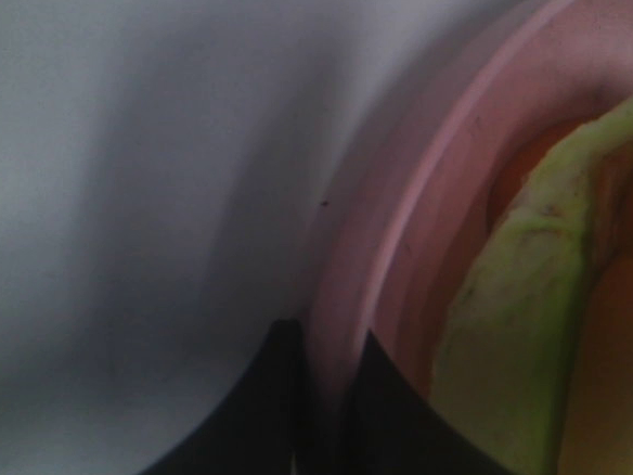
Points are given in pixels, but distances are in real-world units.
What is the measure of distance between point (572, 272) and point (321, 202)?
5.9cm

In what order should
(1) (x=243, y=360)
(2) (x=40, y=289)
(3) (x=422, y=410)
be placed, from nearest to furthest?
(3) (x=422, y=410), (2) (x=40, y=289), (1) (x=243, y=360)

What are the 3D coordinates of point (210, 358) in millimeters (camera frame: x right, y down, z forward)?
(-24, 28, 125)

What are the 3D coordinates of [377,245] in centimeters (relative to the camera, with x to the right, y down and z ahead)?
(1.0, 0.1, 8.8)

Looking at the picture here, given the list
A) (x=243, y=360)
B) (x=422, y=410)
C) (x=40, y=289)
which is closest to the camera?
(x=422, y=410)

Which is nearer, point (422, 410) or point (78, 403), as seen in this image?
point (422, 410)

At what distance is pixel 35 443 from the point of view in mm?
110

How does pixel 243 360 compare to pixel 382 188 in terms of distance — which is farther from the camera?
pixel 243 360

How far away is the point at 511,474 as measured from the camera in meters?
0.066

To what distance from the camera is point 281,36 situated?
117 millimetres

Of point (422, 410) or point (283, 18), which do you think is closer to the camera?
point (422, 410)

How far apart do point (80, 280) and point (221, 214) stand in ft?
0.102

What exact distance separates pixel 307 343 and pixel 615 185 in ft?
0.255

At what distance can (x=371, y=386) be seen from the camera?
0.289 feet

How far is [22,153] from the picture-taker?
97 mm

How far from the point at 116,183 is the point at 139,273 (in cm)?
1.9

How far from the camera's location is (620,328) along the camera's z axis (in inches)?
4.60

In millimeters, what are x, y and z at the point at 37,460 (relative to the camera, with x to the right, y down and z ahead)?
(-56, 44, 111)

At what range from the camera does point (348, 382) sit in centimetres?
9.2

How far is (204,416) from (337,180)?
0.209ft

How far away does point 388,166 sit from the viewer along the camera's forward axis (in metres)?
0.097

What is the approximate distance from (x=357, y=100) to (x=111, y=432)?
0.092 m

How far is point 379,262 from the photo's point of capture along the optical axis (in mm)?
87
